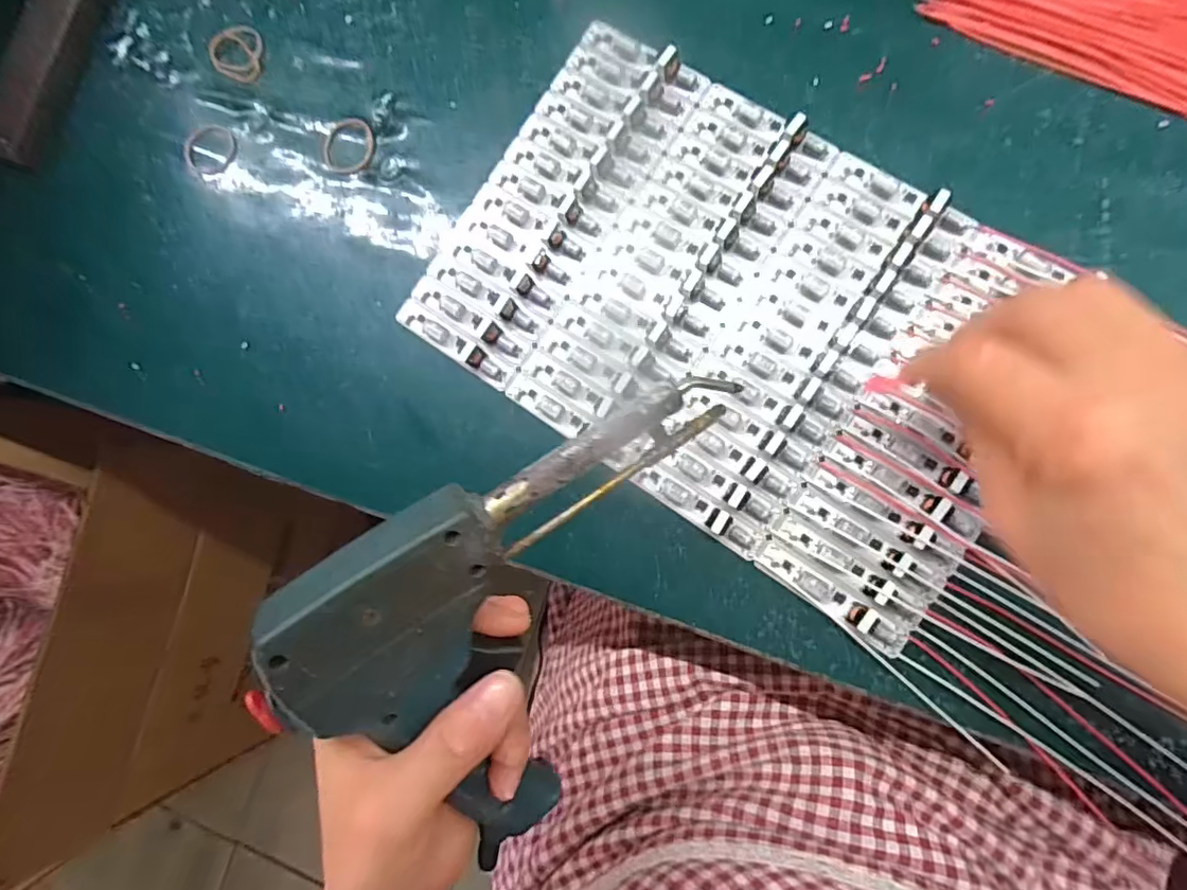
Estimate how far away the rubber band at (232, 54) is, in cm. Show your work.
Opposite edges: (241, 25), (241, 83)
Actual size ≈ 3.5 cm
Size in pixels = 83 - 25 = 58 px
Focal length ≈ 610 px
Depth = focal length * actual size / size in pixels = 610 * 3.5 / 58 = 36.8 cm
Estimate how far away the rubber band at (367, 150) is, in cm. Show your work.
Opposite edges: (350, 117), (349, 175)
Actual size ≈ 3.3 cm
Size in pixels = sqrt((350 - 349)^2 + (175 - 117)^2) = 58 px
Depth = focal length * actual size / size in pixels = 610 * 3.3 / 58 = 34.7 cm
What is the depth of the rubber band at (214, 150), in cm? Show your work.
Opposite edges: (182, 150), (238, 150)
Actual size ≈ 3.3 cm
Size in pixels = 238 - 182 = 56 px
Depth = focal length * actual size / size in pixels = 610 * 3.3 / 56 = 35.9 cm
